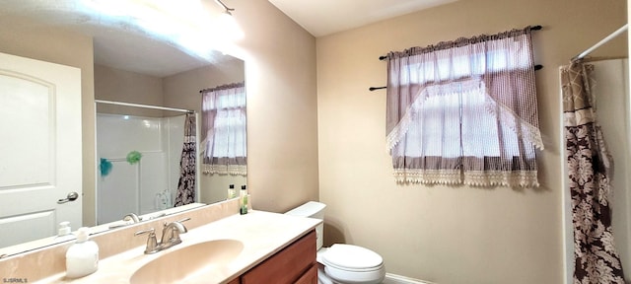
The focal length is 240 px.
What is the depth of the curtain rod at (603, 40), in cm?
125.9
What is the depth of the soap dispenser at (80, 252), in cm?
79.1
